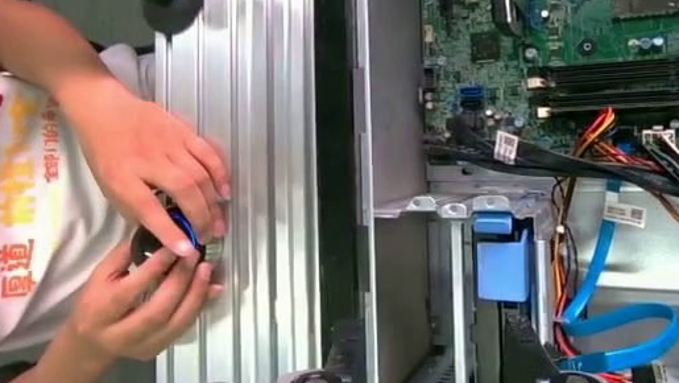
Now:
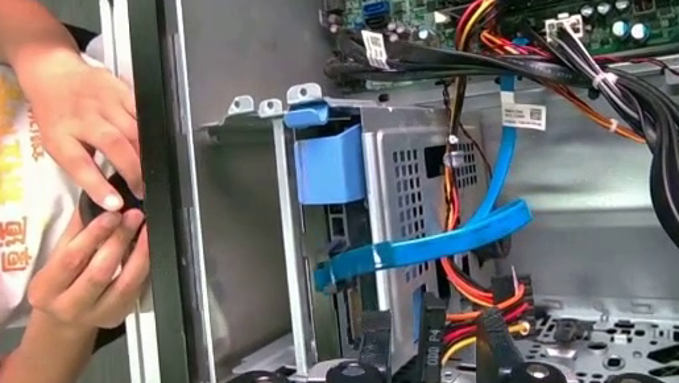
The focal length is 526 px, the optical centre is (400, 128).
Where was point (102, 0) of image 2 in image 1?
[158, 35]
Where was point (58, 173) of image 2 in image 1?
[76, 198]
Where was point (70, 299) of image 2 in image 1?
[122, 339]
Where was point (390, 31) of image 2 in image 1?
[488, 116]
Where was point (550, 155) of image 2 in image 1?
[621, 238]
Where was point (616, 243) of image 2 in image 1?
hidden
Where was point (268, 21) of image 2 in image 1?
[392, 104]
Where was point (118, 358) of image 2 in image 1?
hidden
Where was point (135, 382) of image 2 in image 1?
out of view
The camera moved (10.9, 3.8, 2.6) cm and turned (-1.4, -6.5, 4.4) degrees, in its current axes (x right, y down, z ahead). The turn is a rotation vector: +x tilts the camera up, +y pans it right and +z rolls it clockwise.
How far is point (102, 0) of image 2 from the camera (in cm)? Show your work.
Same point in image 1: (158, 35)
Lens distortion: small
With the camera's turn undone = (158, 35) rotated by (1.4, 6.5, -4.4) degrees = (220, 42)
Parallax in x = 220 - 102 = 118 px
Pixels from centre = 220 - 400 = -180 px
Depth = (focal length * move right - pixels from centre * move ahead) / parallax = (526 * 10.9 - (-180) * 2.6) / 118 = (5733.4 - (-468)) / 118 = 6201.4 / 118 = 52.6 cm
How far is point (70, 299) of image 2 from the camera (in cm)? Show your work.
Same point in image 1: (122, 339)
Lens distortion: small
With the camera's turn undone = (122, 339) rotated by (1.4, 6.5, -4.4) degrees = (212, 332)
Parallax in x = 212 - 70 = 142 px
Pixels from centre = 212 - 400 = -188 px
Depth = (focal length * move right - pixels from centre * move ahead) / parallax = (526 * 10.9 - (-188) * 2.6) / 142 = (5733.4 - (-488.8)) / 142 = 6222.2 / 142 = 43.8 cm
